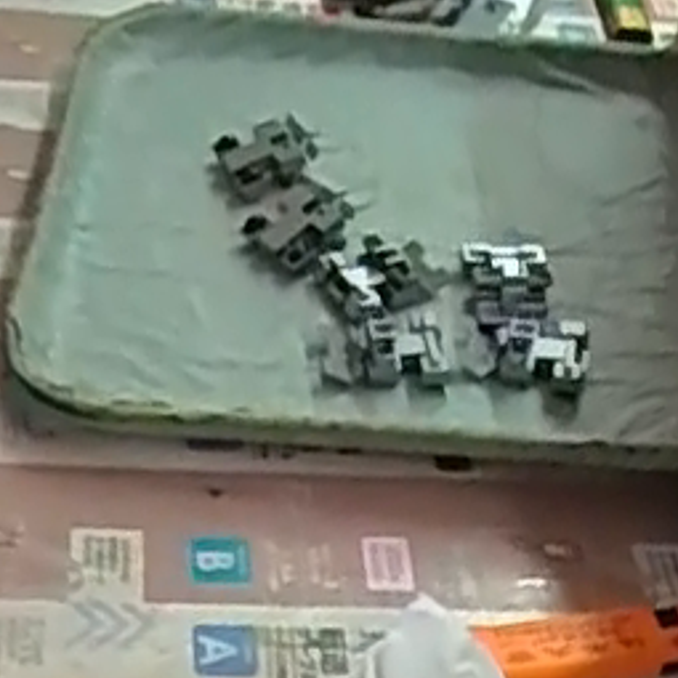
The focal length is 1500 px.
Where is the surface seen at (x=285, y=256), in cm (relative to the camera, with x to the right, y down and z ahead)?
(-2.1, -3.1, 58.1)

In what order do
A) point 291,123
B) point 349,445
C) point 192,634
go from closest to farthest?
point 192,634 → point 349,445 → point 291,123

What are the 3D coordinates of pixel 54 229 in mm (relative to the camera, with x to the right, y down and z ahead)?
(-108, -41, 574)

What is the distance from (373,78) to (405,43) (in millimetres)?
36

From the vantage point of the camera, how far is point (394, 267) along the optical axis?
1.879 ft

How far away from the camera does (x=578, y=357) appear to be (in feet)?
1.786

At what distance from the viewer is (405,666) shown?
0.442 metres

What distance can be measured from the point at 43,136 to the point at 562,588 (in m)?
0.288

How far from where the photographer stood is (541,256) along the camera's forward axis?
1.882ft

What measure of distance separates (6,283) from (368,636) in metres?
0.202

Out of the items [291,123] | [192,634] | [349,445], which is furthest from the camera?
[291,123]

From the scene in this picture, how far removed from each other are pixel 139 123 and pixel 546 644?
0.994 feet

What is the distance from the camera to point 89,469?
1.651 ft

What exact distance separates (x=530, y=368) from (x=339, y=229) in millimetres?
96

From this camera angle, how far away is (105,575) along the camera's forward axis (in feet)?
1.545

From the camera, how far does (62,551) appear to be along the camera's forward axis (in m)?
0.476

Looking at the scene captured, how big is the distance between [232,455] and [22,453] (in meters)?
0.072

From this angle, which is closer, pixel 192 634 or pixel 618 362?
pixel 192 634

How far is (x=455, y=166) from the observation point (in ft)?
2.109

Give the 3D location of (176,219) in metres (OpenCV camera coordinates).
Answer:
(-0.064, -0.047, 0.598)

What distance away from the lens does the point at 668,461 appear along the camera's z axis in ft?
1.656

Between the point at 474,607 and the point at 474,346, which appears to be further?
the point at 474,346

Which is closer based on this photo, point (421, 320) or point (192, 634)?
point (192, 634)
